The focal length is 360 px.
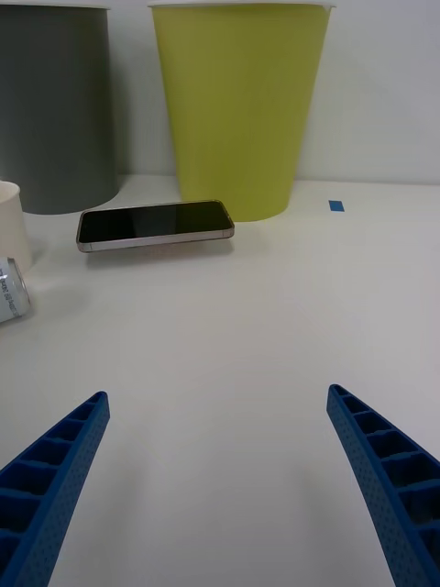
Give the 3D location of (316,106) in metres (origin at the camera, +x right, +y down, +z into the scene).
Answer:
(0.147, -0.281, 0.535)

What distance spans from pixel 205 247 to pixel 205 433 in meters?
0.239

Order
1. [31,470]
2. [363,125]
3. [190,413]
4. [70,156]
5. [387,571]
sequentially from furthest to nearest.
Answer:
[363,125]
[70,156]
[190,413]
[387,571]
[31,470]

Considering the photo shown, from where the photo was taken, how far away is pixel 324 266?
38.8cm

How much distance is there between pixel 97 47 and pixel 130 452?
0.442 meters

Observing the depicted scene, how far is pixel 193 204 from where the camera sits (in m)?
0.423

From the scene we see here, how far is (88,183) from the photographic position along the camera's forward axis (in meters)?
0.490

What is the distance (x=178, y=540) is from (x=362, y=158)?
579 mm

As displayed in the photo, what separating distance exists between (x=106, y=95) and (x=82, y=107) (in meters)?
0.049

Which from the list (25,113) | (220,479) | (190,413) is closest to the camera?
(220,479)

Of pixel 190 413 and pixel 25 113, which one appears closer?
pixel 190 413

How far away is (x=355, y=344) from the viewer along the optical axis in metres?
0.294

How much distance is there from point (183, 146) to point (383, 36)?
0.311 m

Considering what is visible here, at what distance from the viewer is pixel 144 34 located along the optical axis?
503 millimetres

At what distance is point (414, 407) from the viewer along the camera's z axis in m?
0.245

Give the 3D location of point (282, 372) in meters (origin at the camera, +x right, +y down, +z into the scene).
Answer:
(0.048, 0.059, 0.269)

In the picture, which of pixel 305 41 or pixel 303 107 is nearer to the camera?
pixel 305 41

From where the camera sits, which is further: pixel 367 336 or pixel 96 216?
pixel 96 216

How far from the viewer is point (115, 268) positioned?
0.384 meters

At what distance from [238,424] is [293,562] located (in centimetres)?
8.0

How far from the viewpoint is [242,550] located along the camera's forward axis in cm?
17.8

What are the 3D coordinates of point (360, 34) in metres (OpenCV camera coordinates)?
(0.190, -0.348, 0.476)

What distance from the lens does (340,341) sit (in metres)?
0.297
